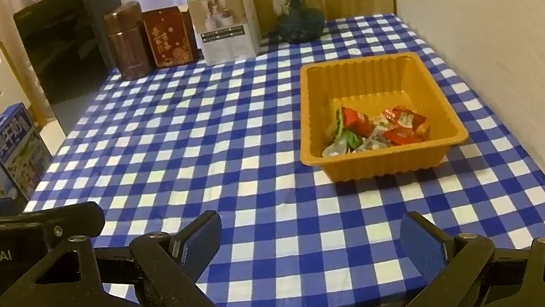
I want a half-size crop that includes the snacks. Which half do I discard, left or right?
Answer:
left
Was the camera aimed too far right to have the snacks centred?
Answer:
no
